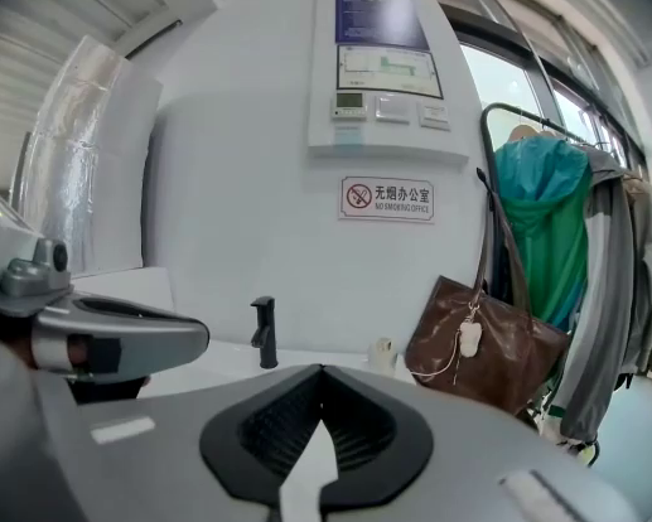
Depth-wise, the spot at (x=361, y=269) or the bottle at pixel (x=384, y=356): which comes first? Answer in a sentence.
The bottle at pixel (x=384, y=356) is in front.
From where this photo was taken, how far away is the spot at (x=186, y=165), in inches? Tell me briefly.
Roughly 19.9 in.
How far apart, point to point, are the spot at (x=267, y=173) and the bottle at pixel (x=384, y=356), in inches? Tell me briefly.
Best guess: 21.3 in.
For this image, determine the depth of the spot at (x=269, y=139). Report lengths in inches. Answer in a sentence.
I'd say 18.9 in.
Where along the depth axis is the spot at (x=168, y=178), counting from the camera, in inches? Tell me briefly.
20.1 in or so.
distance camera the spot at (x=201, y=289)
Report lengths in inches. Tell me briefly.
Around 20.4 in.
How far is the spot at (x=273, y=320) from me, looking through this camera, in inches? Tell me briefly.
16.4 in or so.
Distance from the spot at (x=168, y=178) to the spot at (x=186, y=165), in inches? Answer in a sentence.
I'd say 3.3 in.
